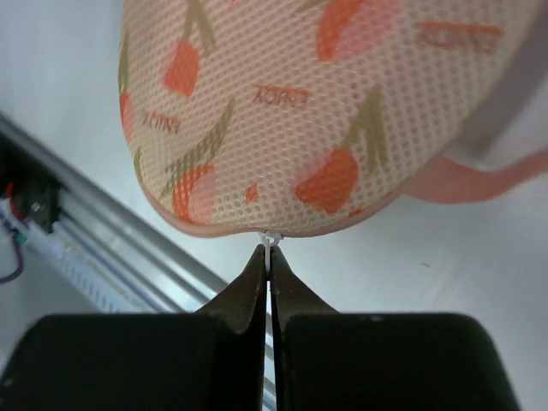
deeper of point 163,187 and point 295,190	point 163,187
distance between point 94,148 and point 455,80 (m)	0.28
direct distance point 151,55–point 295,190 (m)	0.08
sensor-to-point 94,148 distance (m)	0.29
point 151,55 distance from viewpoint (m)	0.14
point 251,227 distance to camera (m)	0.13
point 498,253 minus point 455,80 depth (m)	0.05
